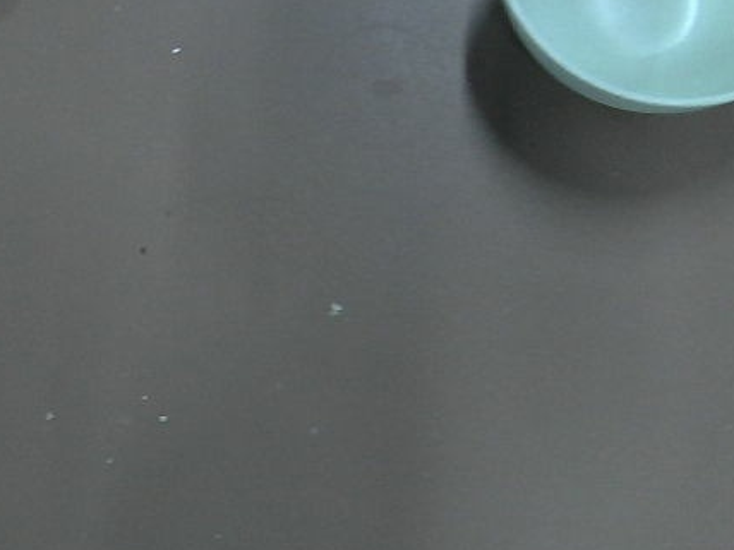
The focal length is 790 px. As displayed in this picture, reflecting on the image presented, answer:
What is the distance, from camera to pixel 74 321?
0.351 metres

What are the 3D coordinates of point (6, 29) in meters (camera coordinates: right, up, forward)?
(-0.167, 0.114, 0.365)

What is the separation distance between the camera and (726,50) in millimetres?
325

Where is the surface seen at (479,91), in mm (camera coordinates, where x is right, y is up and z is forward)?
(49, 81, 349)

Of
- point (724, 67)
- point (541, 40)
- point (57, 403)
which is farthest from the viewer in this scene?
point (57, 403)

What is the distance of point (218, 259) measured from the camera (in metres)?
0.349

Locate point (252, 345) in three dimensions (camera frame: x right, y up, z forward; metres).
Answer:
(-0.050, -0.031, 0.345)

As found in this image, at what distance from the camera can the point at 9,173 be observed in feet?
1.176

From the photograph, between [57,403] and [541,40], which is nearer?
[541,40]

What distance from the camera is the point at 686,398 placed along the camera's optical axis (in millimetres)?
331

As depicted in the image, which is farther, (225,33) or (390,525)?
(225,33)

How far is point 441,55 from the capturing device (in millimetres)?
352

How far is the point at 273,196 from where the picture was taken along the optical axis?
1.148 ft

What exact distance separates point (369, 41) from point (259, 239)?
0.332ft

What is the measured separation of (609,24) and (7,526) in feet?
1.118

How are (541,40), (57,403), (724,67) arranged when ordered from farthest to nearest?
1. (57,403)
2. (724,67)
3. (541,40)

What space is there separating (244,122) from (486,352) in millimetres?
147

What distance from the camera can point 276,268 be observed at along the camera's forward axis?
0.347m

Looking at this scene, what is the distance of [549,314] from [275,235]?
12.3 centimetres

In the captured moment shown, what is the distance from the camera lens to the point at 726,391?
1.085 feet

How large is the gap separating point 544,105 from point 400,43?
0.069 meters

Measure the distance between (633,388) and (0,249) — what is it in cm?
28.3

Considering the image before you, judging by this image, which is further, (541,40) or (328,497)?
(328,497)
